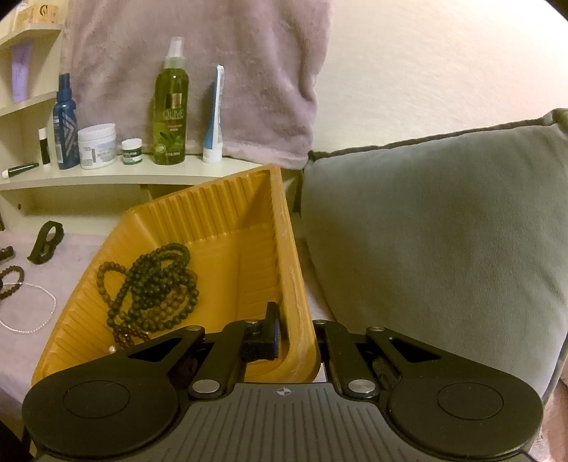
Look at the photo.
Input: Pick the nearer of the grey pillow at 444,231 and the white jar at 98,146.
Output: The grey pillow.
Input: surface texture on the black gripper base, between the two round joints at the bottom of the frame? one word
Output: ridged
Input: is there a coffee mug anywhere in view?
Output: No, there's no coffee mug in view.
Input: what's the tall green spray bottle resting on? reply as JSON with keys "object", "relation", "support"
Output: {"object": "green spray bottle", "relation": "on", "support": "cream shelf"}
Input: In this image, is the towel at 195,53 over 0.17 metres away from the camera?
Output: Yes.
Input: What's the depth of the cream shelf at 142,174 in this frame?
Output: 0.298 metres.
